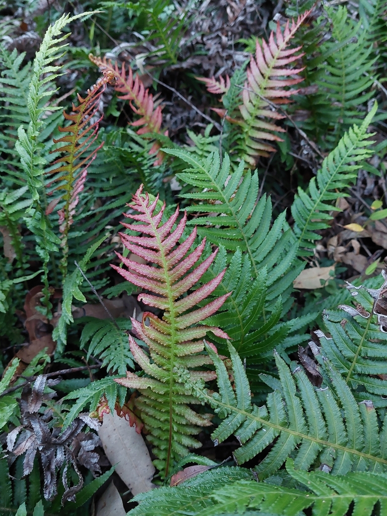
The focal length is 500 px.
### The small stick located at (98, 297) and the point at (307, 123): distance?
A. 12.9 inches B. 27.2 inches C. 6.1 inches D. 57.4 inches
A.

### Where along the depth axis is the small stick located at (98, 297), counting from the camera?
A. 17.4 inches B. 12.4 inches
A.

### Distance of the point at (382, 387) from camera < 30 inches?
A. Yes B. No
A.

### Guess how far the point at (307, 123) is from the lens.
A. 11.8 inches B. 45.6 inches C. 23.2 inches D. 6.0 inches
C.

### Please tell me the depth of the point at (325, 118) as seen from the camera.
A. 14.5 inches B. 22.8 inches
B.

